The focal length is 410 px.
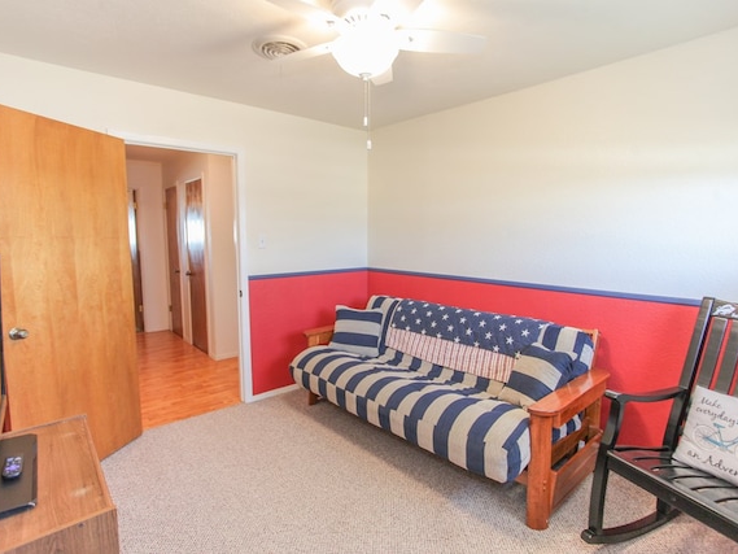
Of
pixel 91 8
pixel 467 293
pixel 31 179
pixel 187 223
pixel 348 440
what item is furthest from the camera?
pixel 187 223

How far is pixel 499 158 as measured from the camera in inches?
112

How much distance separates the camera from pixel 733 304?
187 cm

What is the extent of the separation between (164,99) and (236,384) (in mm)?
2297

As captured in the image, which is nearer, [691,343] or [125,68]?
[691,343]

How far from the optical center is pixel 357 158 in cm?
384

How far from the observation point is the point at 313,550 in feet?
5.73

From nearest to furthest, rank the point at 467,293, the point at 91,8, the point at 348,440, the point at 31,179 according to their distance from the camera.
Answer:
the point at 91,8
the point at 31,179
the point at 348,440
the point at 467,293

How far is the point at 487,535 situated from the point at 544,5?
7.48 feet

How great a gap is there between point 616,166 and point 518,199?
62cm

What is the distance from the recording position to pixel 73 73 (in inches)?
94.7

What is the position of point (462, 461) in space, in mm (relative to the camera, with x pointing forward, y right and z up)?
(1943, 446, -876)

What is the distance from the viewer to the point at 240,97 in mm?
2915

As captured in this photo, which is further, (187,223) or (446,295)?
(187,223)

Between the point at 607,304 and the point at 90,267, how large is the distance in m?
2.99

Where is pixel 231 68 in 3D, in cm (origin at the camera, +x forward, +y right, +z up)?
(236, -78, 119)

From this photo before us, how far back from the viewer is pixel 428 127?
3319mm

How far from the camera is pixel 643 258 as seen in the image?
87.9 inches

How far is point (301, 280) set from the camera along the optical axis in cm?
352

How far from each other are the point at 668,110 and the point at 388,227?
7.19 feet

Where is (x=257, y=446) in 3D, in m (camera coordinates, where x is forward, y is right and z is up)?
(2.59, -0.70, -1.06)

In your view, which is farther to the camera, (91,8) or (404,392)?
(404,392)

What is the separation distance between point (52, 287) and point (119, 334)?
507 millimetres
